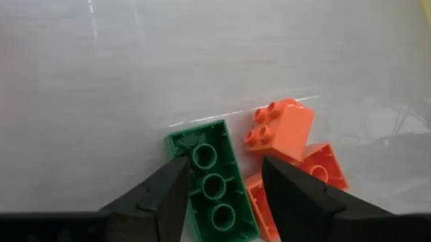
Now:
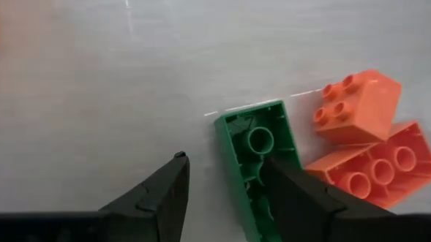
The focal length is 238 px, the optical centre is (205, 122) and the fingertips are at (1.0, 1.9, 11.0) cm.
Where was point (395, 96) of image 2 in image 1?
[308, 122]
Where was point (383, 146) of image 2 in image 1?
[301, 165]
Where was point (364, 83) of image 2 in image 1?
[282, 111]
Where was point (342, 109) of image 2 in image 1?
[264, 133]
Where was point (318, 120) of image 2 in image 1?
[248, 141]
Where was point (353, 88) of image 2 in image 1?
[275, 114]
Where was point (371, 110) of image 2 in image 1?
[287, 135]
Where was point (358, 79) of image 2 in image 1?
[279, 106]
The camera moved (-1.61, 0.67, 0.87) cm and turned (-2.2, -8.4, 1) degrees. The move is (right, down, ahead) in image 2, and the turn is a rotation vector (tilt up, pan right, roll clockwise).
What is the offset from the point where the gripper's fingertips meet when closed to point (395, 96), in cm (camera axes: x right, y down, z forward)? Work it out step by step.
Same point in image 1: (308, 122)
Lens distortion: small
Without the rotation = (308, 122) rotated by (2.2, 8.4, -1) degrees = (353, 110)
Shift in x = 353 - 395 = -42 px
Pixels from centre = 353 - 205 = 148 px
Depth = (focal length * move right - pixels from centre * move ahead) / shift = (238 * (-1.61) - 148 * 0.87) / (-42) = (-383.18 - 128.76) / (-42) = -511.94 / (-42) = 12.2 cm
Right of the camera ~ 9.9 cm
Down from the camera ~ -1.3 cm
Offset = (right, down, depth) - fingertips = (9.9, -1.3, 12.2) - (1.0, 1.9, 11.0) = (8.9, -3.2, 1.2) cm
Between the fingers? no
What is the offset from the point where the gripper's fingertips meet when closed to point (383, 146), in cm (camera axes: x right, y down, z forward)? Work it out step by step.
Same point in image 1: (301, 165)
Lens distortion: small
Without the rotation = (301, 165) rotated by (2.2, 8.4, -1) degrees = (344, 156)
Shift in x = 344 - 383 = -39 px
Pixels from centre = 344 - 205 = 139 px
Depth = (focal length * move right - pixels from centre * move ahead) / shift = (238 * (-1.61) - 139 * 0.87) / (-39) = (-383.18 - 120.93) / (-39) = -504.11 / (-39) = 12.9 cm
Right of the camera ~ 9.8 cm
Down from the camera ~ 1.4 cm
Offset = (right, down, depth) - fingertips = (9.8, 1.4, 12.9) - (1.0, 1.9, 11.0) = (8.8, -0.5, 1.9) cm
Between the fingers? no
